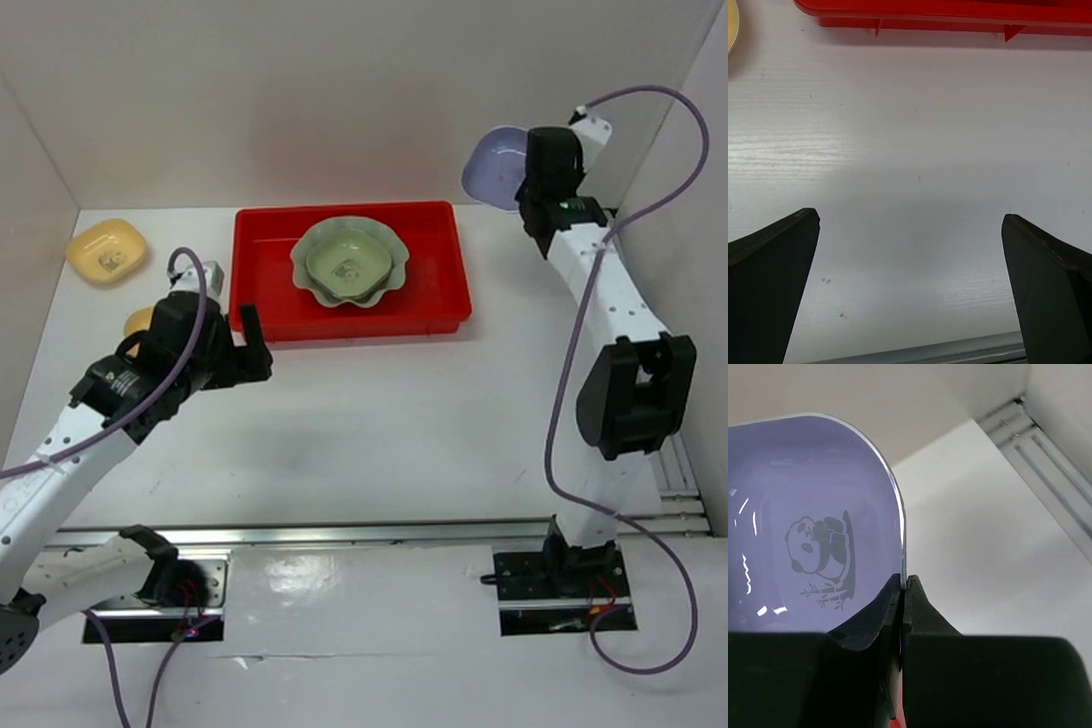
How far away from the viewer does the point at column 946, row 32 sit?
about 14.4 in
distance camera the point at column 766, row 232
about 4.5 in
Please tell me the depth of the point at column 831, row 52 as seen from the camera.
about 13.5 in
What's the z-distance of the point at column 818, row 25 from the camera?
about 13.4 in
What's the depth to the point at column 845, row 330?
about 13.9 in
